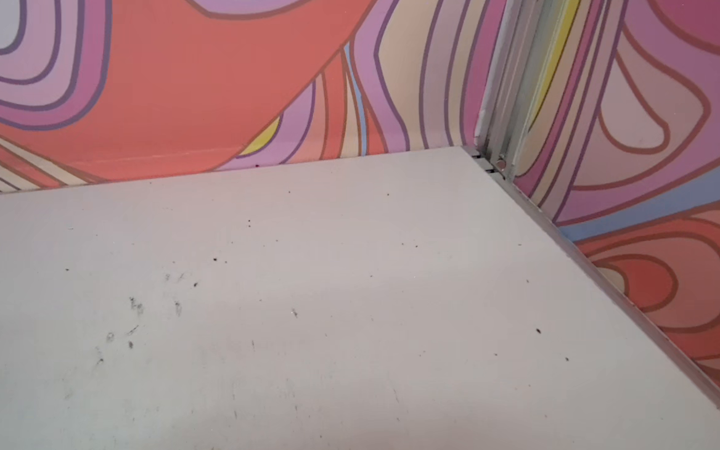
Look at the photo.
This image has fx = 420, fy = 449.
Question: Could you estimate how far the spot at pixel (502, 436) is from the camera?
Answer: Estimated at 7.9 inches.

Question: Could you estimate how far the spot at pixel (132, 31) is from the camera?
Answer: Estimated at 13.7 inches.

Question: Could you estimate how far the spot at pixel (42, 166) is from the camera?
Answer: Estimated at 14.7 inches.

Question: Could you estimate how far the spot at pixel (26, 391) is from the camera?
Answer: Estimated at 7.7 inches.

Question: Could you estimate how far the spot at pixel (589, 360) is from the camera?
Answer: Estimated at 9.5 inches.

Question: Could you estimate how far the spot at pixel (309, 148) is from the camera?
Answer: Estimated at 17.4 inches.

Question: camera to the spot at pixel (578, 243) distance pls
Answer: Approximately 16.0 inches.

